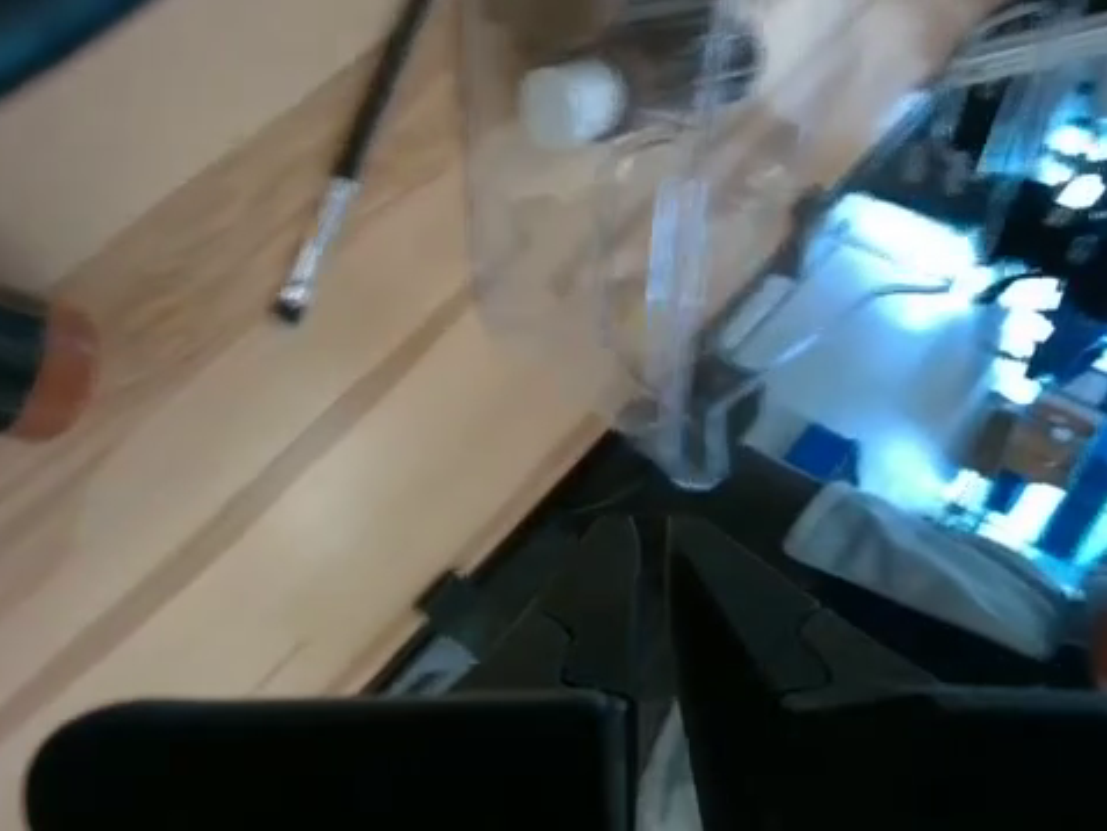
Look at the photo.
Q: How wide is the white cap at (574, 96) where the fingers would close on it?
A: 0.035 m
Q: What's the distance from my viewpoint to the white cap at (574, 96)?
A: 0.238 m
